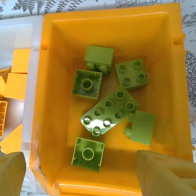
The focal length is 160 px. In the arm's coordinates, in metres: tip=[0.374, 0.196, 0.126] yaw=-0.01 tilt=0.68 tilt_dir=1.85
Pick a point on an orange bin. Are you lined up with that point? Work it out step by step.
Orange bin: pixel (48, 102)
Going straight down, the gripper lands at: (96, 146)
Error right in the picture ~ -0.036 m
Error up in the picture ~ 0.043 m
Picture right, in the arm's axes = (cos(yaw), sin(yaw)) = (cos(-0.01), sin(-0.01)) = (1.000, -0.010)
Picture up, in the arm's axes = (-sin(yaw), cos(yaw)) = (0.010, 1.000)
Move = error right * picture right + error up * picture up = -0.036 * (1.000, -0.010) + 0.043 * (0.010, 1.000) = (-0.036, 0.043) m
Target = tip + move = (0.374, 0.196) + (-0.036, 0.043) = (0.338, 0.239) m
Length of the move = sqrt((-0.036)**2 + 0.043**2) = 0.056 m
Lined up (within 0.02 m)? 0.056 >= 0.02, so no
